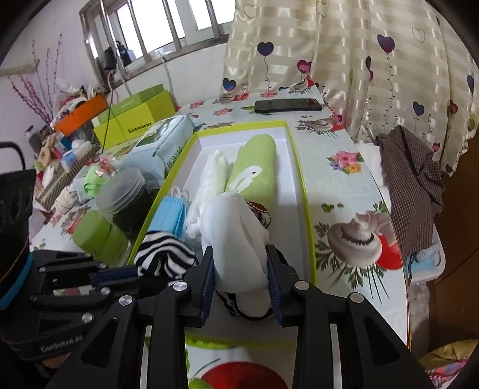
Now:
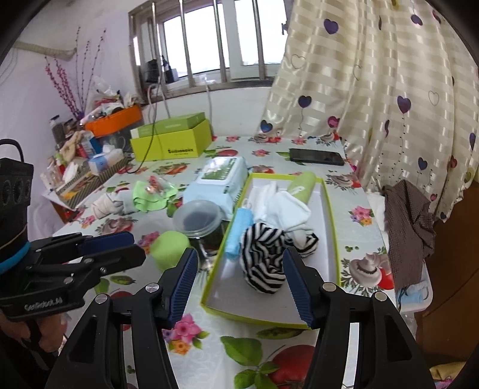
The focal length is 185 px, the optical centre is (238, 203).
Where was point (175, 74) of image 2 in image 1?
[132, 54]
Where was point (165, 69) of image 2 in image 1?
[121, 53]
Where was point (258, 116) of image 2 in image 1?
[219, 76]
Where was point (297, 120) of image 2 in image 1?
[261, 71]
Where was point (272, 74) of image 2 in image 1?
[228, 31]
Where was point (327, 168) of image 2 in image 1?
[300, 114]
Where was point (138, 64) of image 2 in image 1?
[96, 56]
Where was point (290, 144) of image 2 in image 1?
[259, 98]
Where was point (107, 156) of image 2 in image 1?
[76, 151]
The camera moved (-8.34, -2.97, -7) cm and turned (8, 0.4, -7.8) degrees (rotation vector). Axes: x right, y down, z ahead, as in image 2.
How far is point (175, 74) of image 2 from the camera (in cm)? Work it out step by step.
Match in image 1: (132, 54)
Lens distortion: too large to triangulate
Depth ≈ 62.6 cm
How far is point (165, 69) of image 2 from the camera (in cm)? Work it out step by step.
Match in image 1: (121, 53)
Lens distortion: too large to triangulate
Depth ≈ 59.4 cm
